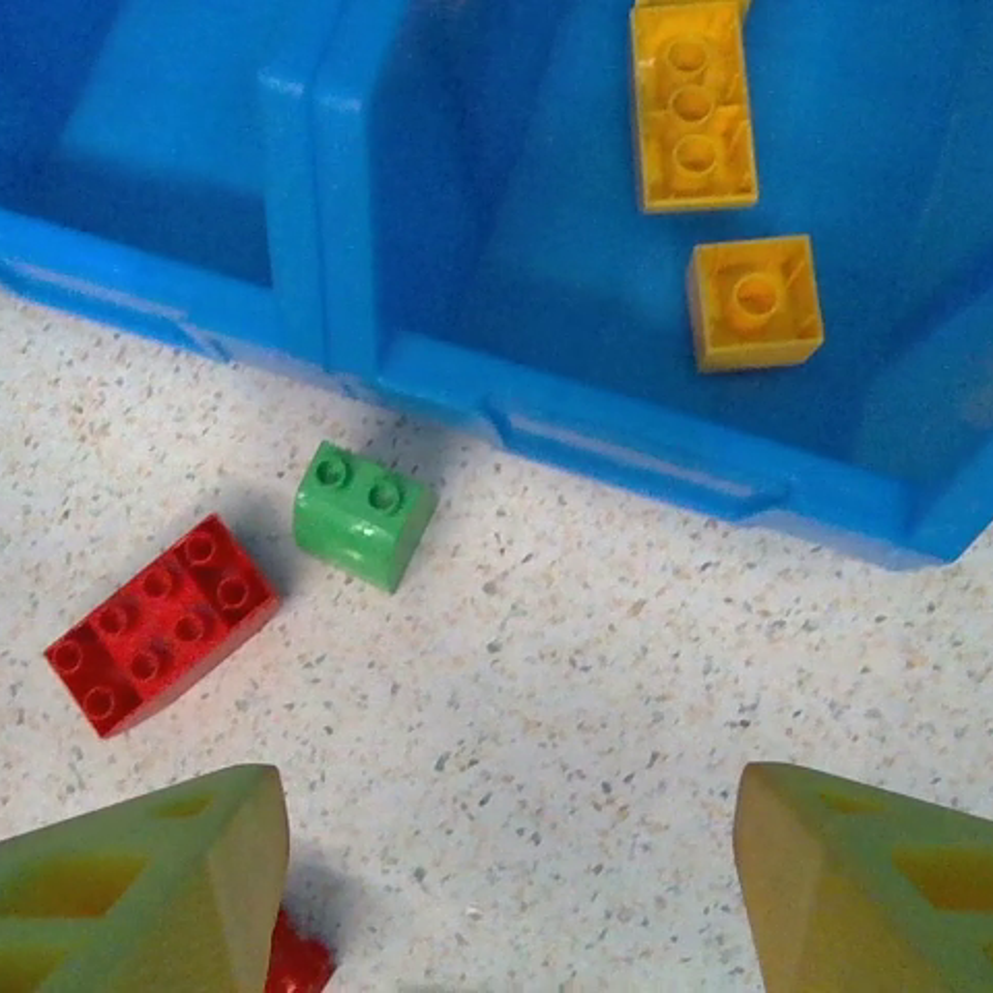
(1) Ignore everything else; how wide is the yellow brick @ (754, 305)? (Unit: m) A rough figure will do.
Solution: 0.03 meters
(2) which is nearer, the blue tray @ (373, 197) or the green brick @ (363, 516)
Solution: the blue tray
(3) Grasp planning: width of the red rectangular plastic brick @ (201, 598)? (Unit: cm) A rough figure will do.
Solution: 3 centimeters
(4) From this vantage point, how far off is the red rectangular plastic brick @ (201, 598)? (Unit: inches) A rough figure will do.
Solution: 9 inches
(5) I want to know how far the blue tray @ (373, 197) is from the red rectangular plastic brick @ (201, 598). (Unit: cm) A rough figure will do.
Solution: 13 centimeters
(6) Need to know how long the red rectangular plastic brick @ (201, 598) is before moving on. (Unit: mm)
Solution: 61 millimeters
